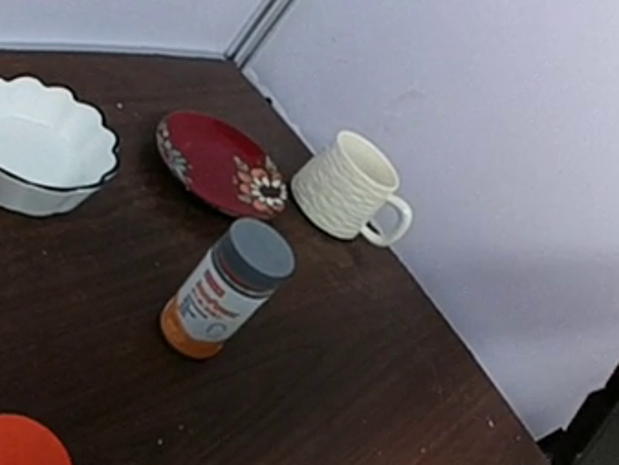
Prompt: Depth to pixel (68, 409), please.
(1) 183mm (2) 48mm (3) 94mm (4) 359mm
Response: (4) 359mm

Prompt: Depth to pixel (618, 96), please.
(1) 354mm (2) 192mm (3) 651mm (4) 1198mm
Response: (3) 651mm

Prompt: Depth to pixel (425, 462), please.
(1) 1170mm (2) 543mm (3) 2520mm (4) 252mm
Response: (2) 543mm

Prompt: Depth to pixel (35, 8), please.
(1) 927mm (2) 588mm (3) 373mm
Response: (2) 588mm

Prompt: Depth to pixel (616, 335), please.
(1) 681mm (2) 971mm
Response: (1) 681mm

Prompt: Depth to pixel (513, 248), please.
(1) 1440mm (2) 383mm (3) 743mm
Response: (3) 743mm

